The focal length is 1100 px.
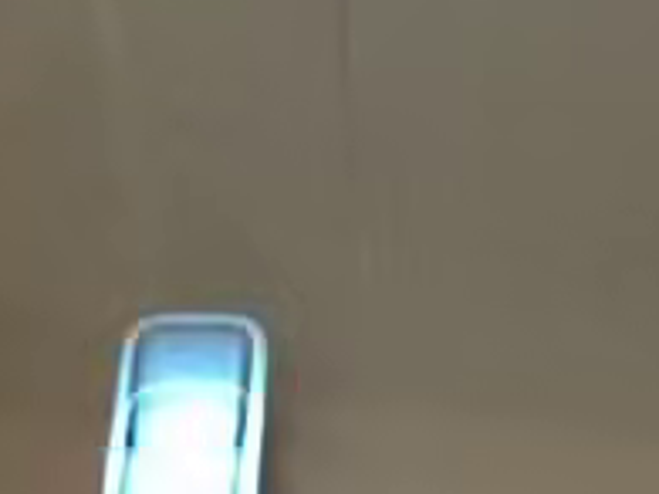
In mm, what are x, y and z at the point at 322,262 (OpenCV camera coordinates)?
(-6, 11, 691)

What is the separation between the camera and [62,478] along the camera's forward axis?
27.92 inches

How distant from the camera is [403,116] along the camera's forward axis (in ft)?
2.024

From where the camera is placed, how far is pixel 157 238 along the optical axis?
2.355ft

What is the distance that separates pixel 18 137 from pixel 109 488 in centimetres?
23.7

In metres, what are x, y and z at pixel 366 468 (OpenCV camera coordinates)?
(0.023, 0.143, 0.702)

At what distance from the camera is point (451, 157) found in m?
0.623

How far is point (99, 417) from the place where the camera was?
2.473ft

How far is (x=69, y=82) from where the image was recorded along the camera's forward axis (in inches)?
26.14

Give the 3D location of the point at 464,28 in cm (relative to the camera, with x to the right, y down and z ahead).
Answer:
(6.7, -10.9, 57.7)

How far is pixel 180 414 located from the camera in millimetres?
640

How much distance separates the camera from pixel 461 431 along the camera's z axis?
724 millimetres

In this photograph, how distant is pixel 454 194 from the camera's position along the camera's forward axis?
2.090 feet

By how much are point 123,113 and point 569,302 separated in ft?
0.948

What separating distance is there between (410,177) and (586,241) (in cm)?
10.4
